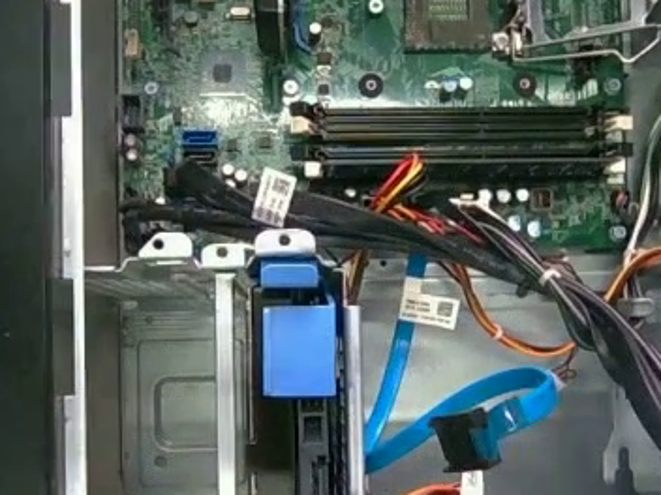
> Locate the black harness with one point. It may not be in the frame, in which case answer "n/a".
<609, 347>
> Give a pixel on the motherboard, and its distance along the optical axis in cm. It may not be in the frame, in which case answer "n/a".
<425, 30>, 37 centimeters
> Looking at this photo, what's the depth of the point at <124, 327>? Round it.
36 centimeters.
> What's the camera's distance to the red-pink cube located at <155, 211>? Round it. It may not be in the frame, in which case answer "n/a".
n/a
